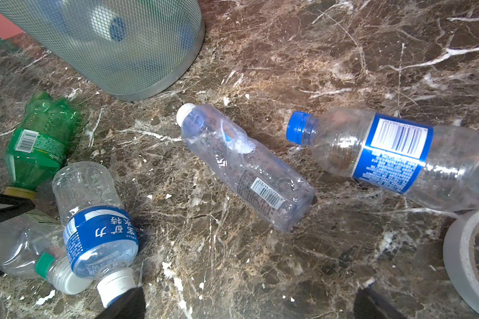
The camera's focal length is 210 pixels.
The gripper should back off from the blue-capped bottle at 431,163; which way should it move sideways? Left.
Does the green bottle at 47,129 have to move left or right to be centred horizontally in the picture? Right.
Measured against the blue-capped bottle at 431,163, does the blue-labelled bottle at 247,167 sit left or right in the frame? Left.
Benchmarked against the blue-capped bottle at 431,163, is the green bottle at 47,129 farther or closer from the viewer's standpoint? Farther.
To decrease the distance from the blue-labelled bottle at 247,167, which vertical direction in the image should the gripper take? Up.
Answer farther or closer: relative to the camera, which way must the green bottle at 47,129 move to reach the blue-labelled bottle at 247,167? Closer.
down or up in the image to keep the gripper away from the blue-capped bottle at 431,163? Down.
